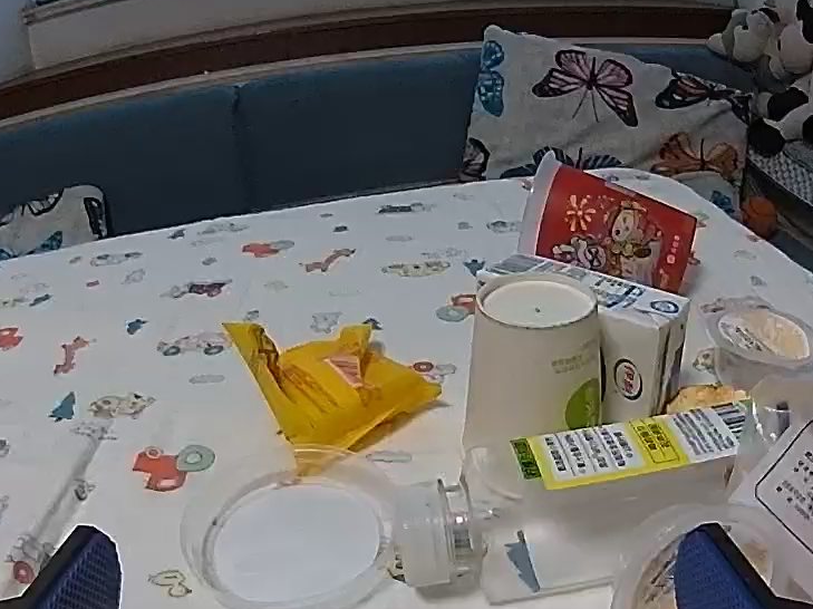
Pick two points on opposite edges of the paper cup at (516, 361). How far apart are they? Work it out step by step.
Actual size: about 5.6 cm
Edge pixels: (471, 359), (601, 365)
Apparent size = sqrt((601 - 471)^2 + (365 - 359)^2) = 130 px
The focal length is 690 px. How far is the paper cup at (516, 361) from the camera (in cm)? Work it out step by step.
Distance from the camera = focal length * actual size / apparent size = 690 * 5.6 / 130 = 29.7 cm
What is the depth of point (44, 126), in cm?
130.1
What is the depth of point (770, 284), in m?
0.452
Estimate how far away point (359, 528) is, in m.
0.297
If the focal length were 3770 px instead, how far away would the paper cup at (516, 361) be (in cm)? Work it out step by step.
Distance from the camera = focal length * actual size / apparent size = 3770 * 5.6 / 130 = 162.4 cm
